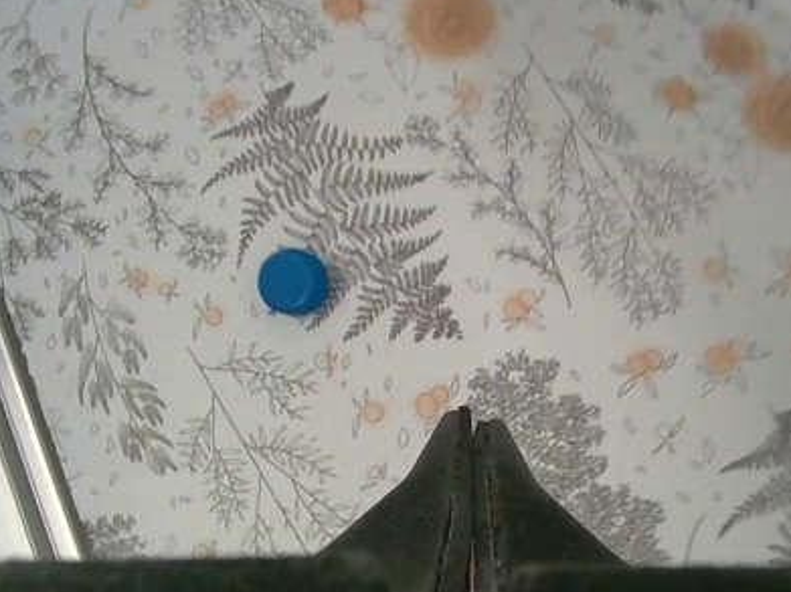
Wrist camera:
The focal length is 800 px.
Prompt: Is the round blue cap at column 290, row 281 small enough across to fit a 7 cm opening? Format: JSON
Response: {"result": true}

